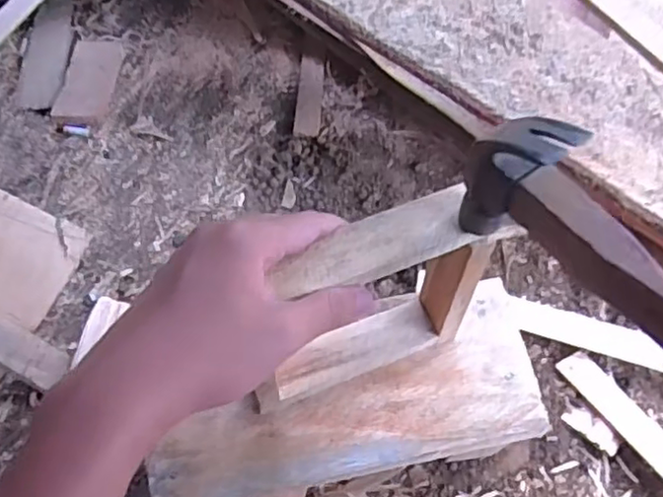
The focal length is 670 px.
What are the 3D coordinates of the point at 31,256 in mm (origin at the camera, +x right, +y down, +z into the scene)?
(-274, 8, 606)

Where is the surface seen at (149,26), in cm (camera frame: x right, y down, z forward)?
(-21.4, -26.1, 78.2)

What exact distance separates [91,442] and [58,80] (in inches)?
22.92

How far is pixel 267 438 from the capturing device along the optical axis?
449 millimetres

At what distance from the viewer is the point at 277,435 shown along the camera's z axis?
45.1 cm

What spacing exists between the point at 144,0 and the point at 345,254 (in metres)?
0.59

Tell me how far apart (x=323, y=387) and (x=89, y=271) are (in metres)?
0.31

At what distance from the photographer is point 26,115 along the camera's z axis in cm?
72.8

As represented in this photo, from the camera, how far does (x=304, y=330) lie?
1.035 feet

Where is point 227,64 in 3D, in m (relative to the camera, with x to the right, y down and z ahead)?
(-0.117, -0.207, 0.748)

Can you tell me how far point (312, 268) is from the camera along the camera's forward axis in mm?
345

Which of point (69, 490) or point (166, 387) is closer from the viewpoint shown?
point (69, 490)

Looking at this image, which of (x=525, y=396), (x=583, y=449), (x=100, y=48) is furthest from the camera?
(x=100, y=48)

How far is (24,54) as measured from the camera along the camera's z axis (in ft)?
2.50

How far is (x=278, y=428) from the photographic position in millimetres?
452

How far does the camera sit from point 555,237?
11.73 inches

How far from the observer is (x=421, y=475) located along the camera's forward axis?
1.814 feet

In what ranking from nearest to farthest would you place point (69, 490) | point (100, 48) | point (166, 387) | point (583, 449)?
point (69, 490)
point (166, 387)
point (583, 449)
point (100, 48)

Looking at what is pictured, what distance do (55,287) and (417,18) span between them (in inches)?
16.44

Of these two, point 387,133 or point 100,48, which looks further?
point 100,48

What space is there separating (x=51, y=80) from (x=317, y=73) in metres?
0.30

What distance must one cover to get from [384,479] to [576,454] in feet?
0.54

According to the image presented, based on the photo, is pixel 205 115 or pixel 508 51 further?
pixel 205 115
